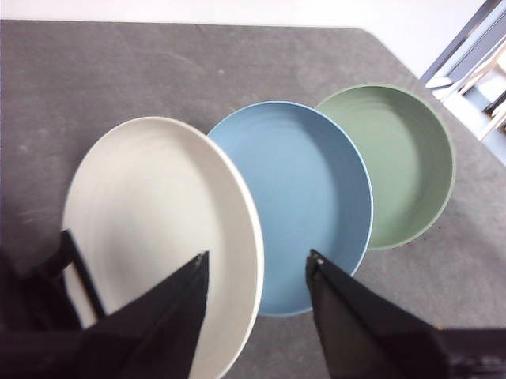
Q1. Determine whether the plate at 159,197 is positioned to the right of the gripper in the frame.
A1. No

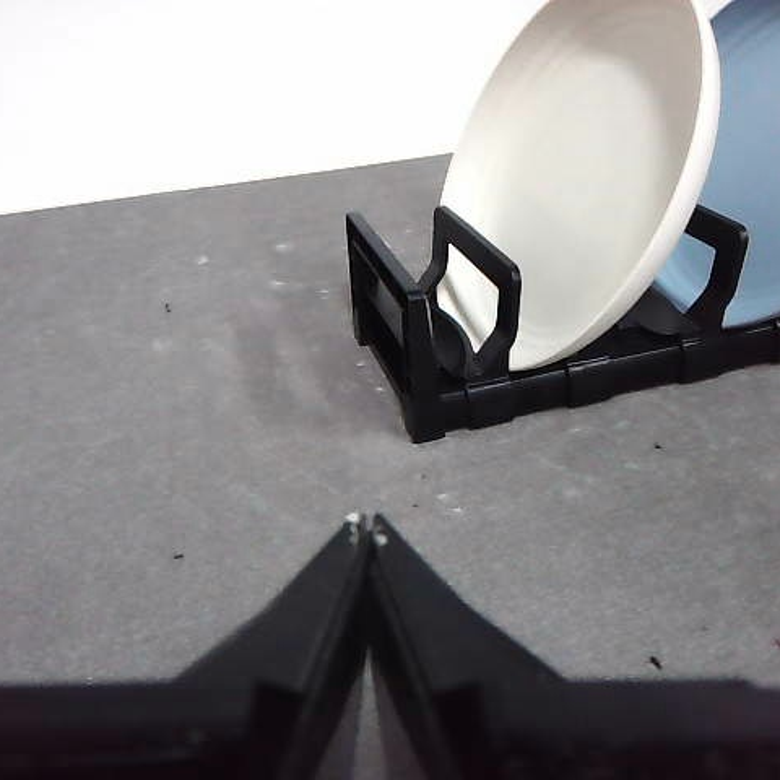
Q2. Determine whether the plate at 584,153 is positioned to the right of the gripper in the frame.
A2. Yes

